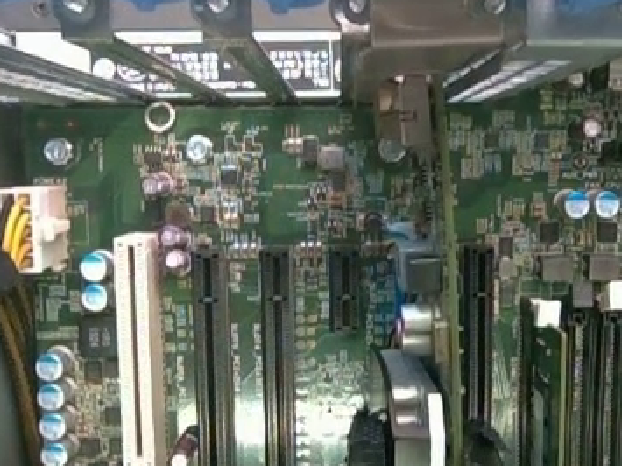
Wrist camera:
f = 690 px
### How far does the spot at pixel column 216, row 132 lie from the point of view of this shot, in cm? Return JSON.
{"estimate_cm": 21.2}

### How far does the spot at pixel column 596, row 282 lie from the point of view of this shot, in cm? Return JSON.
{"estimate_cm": 20.7}

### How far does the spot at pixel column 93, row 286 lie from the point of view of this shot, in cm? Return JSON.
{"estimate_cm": 21.2}

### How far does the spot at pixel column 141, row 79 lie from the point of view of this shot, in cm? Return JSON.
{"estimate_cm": 16.9}

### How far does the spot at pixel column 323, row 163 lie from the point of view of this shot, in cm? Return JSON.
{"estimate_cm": 21.0}

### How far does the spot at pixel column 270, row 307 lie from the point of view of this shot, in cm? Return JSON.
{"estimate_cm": 21.6}

